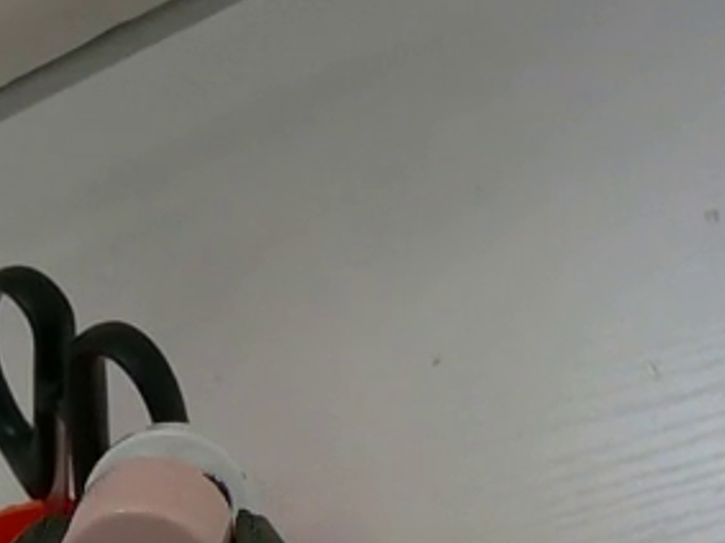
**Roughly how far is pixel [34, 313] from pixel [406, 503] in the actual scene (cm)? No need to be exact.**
14 centimetres.

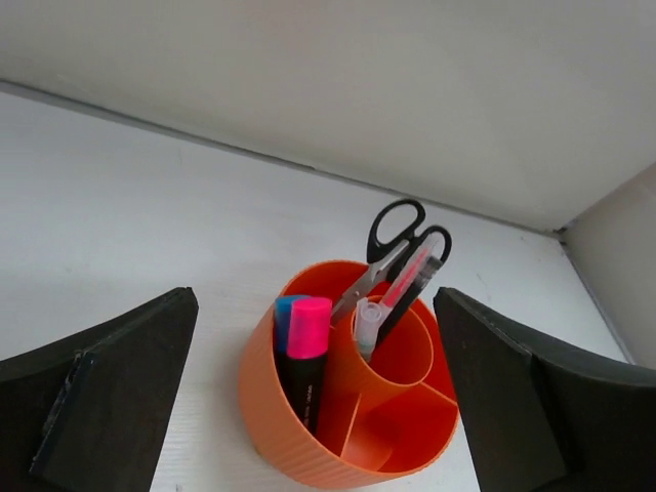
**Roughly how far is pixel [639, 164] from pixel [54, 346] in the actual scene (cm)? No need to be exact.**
78 centimetres.

